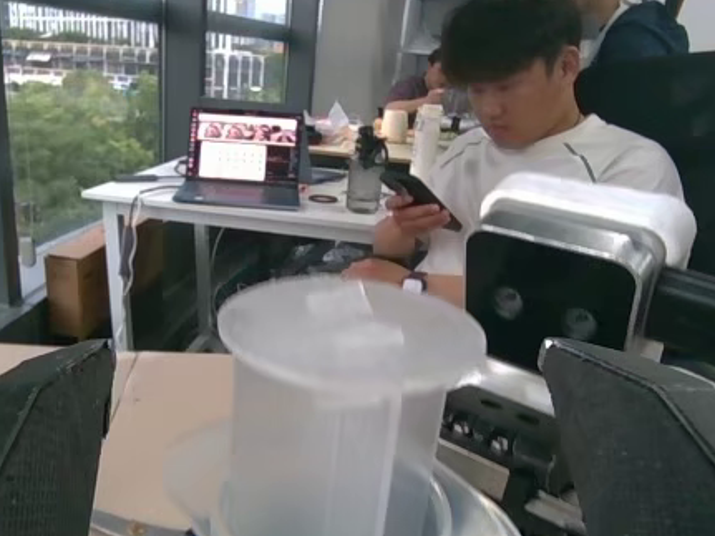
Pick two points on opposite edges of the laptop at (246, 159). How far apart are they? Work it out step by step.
True span: about 25.6 cm
Endpoints: (188, 156), (299, 162)
Apparent span = sqrt((299 - 188)^2 + (162 - 156)^2) = 111 px
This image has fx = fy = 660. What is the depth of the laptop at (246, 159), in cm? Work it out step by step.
Distance = focal length * true span / apparent span = 660 * 25.6 / 111 = 152.2 cm
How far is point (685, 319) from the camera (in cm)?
14.4
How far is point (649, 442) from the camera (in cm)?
7.4
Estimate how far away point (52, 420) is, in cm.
7.6
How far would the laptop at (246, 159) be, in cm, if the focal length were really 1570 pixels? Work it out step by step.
Distance = focal length * true span / apparent span = 1570 * 25.6 / 111 = 362.1 cm
